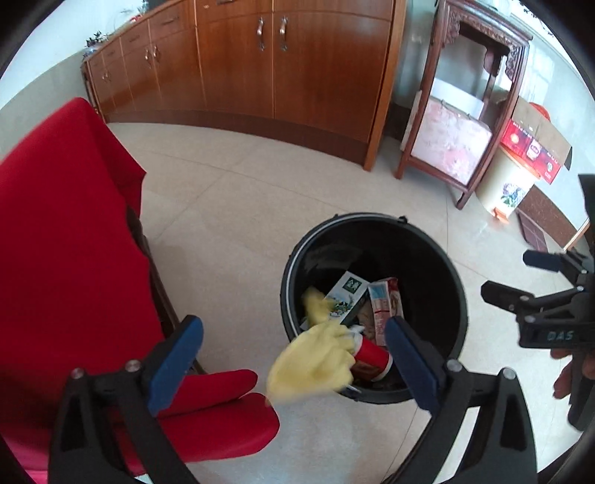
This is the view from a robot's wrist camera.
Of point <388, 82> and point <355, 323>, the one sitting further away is point <388, 82>.
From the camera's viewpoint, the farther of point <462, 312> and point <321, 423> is point <321, 423>.
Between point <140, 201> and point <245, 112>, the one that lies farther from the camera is point <245, 112>.
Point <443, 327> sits 0.254 meters from the camera.
